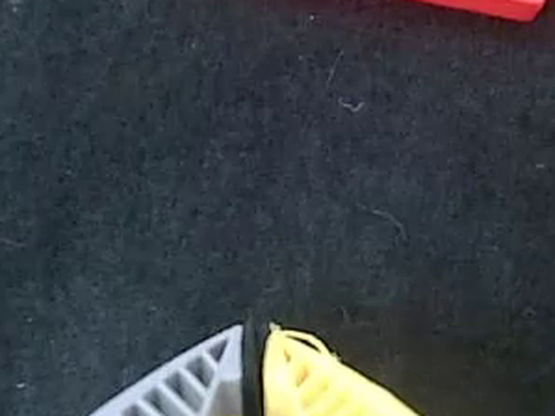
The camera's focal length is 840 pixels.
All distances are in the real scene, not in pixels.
The point at (463, 338) and the point at (119, 145) are 6.8 cm apart.
The camera sees the point at (299, 54) at a depth of 15.0 cm.
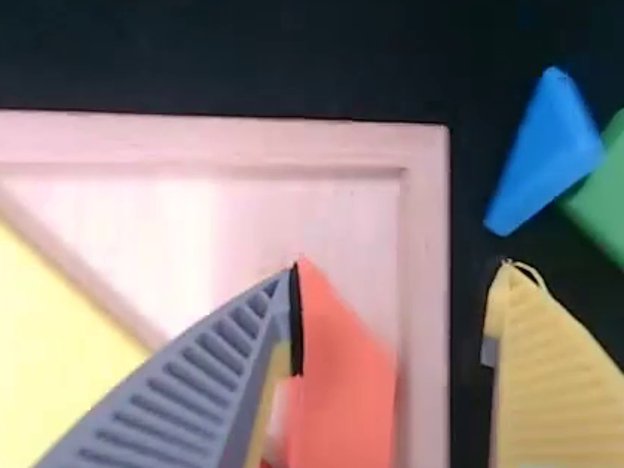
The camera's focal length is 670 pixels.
The tray near (174, 137) and the yellow triangle near (9, 343) are 5.4 cm apart.
The camera sees the yellow triangle near (9, 343) at a depth of 14.2 cm.
